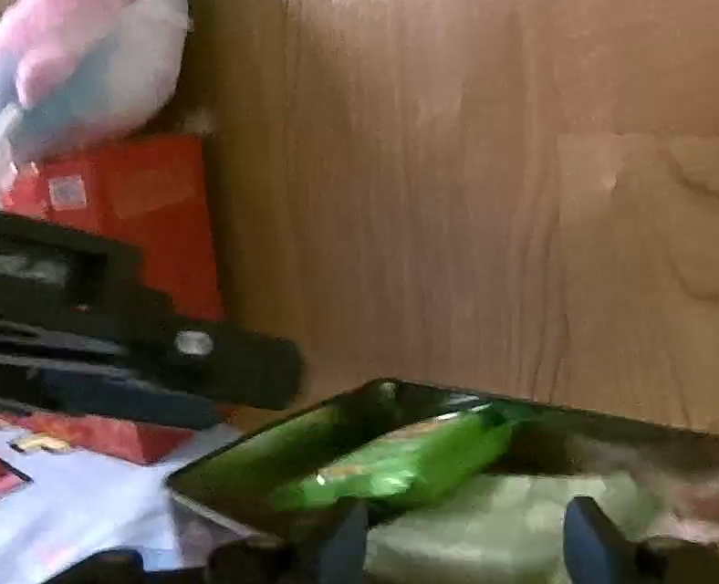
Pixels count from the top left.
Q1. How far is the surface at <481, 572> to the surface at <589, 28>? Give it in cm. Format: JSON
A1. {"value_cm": 24.8}

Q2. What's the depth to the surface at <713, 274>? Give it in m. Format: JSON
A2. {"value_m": 0.294}

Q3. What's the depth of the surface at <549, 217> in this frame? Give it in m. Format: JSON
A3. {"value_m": 0.331}

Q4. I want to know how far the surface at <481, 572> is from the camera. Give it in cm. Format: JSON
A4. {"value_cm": 15.8}

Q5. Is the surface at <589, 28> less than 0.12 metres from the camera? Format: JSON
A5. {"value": false}

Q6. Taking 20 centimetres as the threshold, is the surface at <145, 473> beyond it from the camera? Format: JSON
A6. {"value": true}

